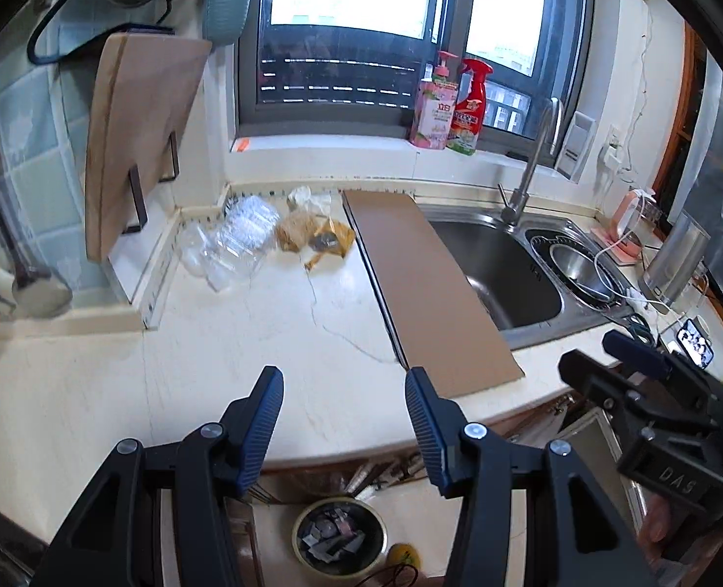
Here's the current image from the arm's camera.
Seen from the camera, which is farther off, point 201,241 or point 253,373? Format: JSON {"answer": "point 201,241"}
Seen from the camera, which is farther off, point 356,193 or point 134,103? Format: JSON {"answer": "point 356,193"}
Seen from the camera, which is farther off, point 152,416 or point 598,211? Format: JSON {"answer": "point 598,211"}
